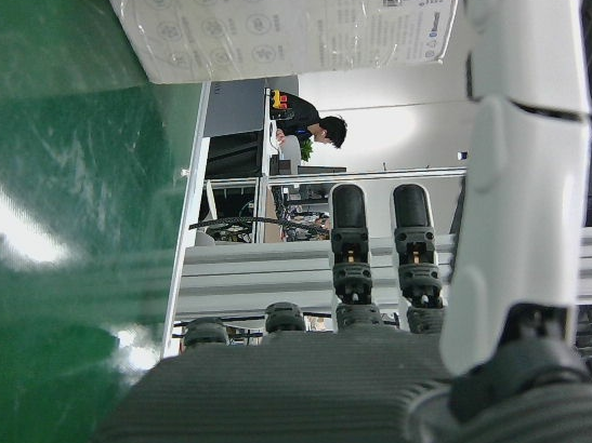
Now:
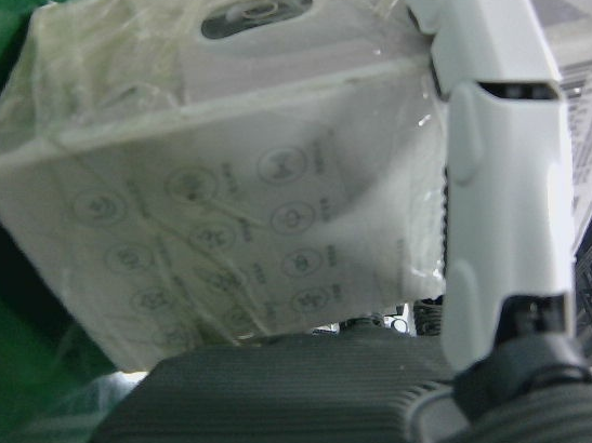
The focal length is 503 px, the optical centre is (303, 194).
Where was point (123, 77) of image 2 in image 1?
out of view
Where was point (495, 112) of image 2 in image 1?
moved
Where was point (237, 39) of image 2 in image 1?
out of view
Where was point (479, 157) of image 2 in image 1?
moved
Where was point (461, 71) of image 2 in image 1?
moved
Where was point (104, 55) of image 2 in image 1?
out of view
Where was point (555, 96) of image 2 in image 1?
moved
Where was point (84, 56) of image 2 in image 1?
out of view
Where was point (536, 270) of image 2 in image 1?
moved
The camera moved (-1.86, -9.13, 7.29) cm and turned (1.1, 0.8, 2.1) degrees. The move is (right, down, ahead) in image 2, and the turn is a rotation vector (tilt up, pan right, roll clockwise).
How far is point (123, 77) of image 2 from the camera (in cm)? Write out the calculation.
Match in image 1: out of view, so can't triangulate
Depth by eye ≈ 11.0 cm
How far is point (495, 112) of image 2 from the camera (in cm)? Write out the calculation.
Match in image 1: it moved, so can't triangulate
Depth by eye ≈ 8.4 cm
